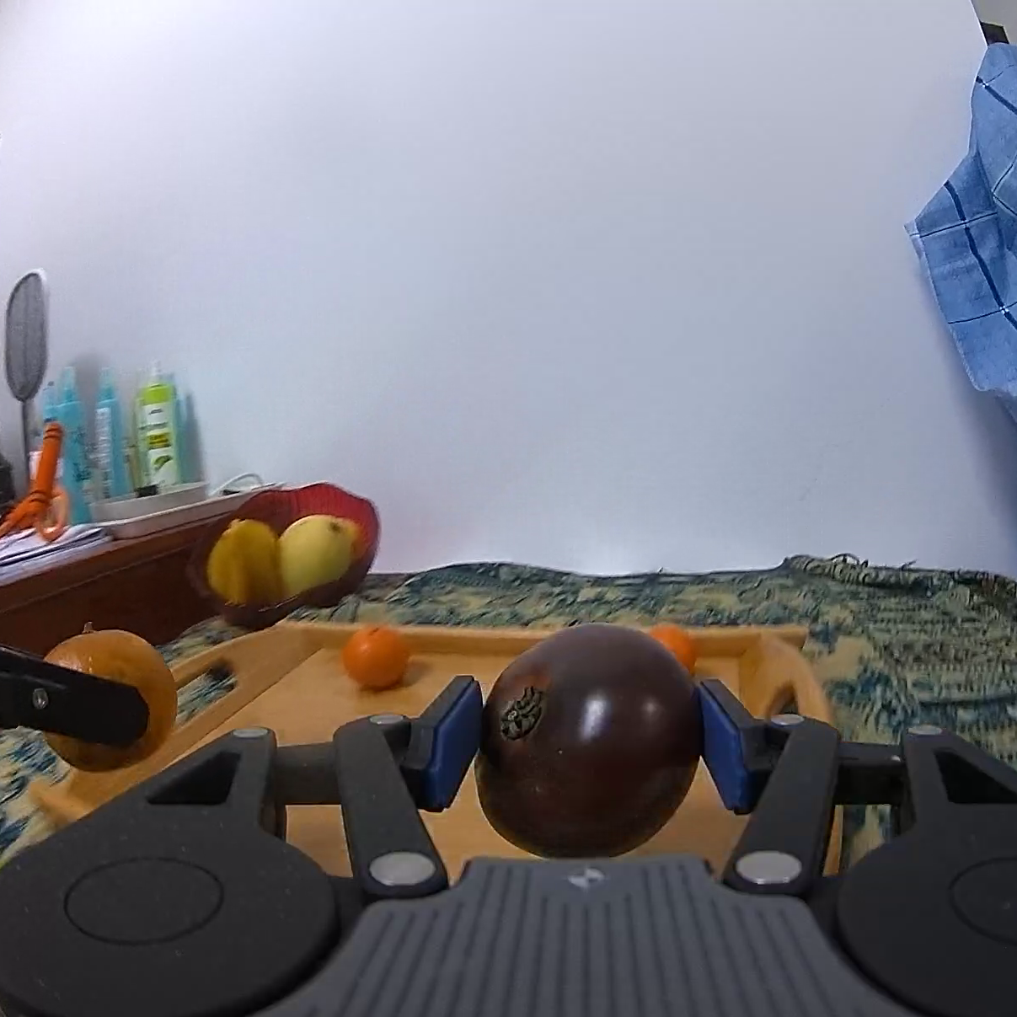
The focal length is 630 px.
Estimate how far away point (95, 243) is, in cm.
83.5
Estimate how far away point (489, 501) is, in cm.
77.1
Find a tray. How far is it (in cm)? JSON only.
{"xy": [293, 686], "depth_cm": 37.0}
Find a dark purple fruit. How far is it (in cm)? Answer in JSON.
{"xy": [593, 728], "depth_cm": 11.5}
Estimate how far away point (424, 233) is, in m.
0.719
